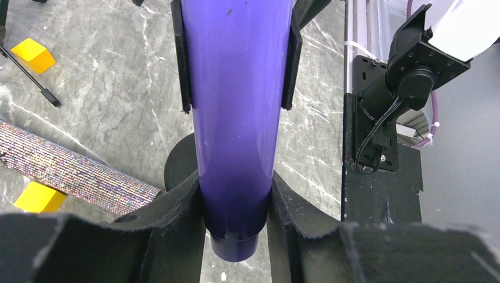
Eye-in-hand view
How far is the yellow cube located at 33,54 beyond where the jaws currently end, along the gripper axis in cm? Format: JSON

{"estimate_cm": 18}

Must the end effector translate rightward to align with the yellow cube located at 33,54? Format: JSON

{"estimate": false}

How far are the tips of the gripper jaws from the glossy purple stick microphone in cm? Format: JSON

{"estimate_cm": 9}

